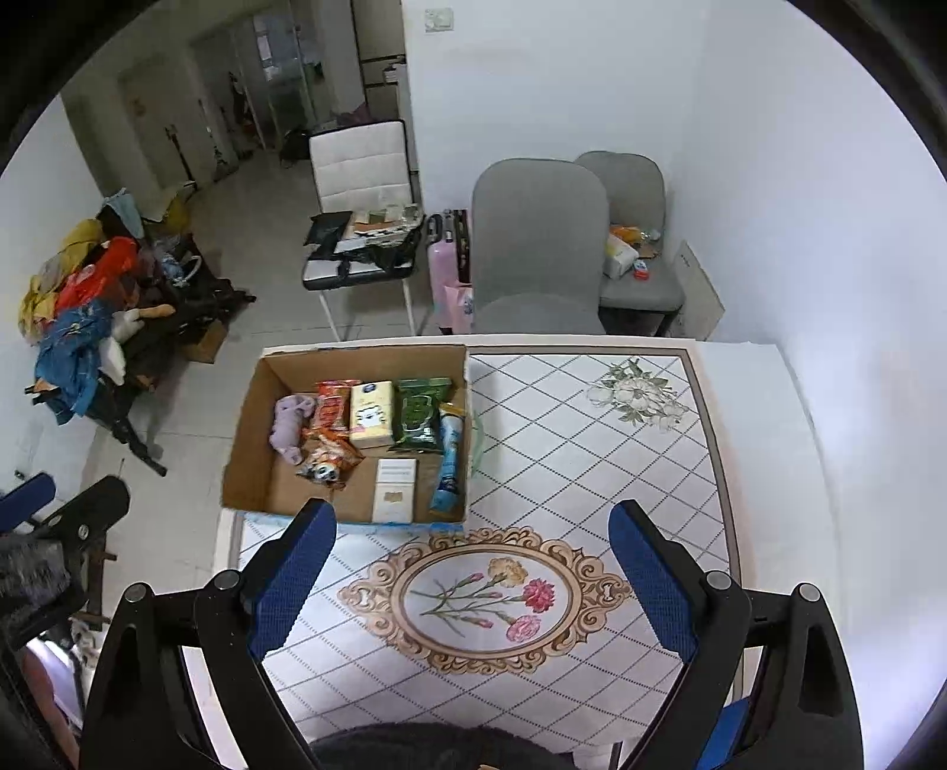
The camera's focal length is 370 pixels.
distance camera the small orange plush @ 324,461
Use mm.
approximately 496 millimeters
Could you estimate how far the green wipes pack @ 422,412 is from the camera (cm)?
approximately 53.0 centimeters
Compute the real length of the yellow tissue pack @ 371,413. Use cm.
approximately 10.1 centimeters
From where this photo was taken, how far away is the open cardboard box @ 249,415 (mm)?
approximately 490 millimeters
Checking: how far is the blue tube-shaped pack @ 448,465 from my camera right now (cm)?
approximately 50.1 centimeters
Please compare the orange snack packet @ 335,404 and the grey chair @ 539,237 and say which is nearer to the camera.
the orange snack packet
